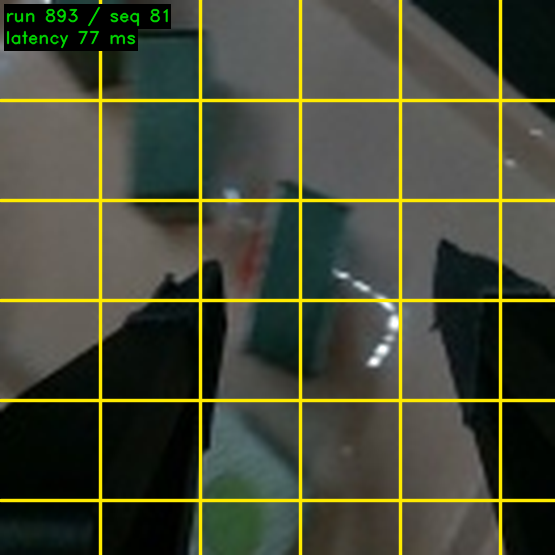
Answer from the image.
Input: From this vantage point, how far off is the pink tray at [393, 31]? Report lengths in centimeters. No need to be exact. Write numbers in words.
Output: Twenty-four centimetres.
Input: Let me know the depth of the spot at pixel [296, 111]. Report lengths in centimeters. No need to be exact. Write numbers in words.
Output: Twenty-four centimetres.
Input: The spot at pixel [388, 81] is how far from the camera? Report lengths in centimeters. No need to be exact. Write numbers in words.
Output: Twenty-four centimetres.
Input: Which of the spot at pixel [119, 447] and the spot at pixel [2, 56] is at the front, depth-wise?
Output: The spot at pixel [119, 447].
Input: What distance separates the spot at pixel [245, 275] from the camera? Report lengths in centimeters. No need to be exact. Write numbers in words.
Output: Twenty-three centimetres.
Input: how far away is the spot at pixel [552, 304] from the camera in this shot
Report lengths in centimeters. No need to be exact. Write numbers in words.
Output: Eleven centimetres.
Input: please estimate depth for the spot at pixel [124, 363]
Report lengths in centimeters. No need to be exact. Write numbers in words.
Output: Ten centimetres.
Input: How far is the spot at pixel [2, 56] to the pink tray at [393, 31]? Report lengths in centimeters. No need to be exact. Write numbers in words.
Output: Fourteen centimetres.
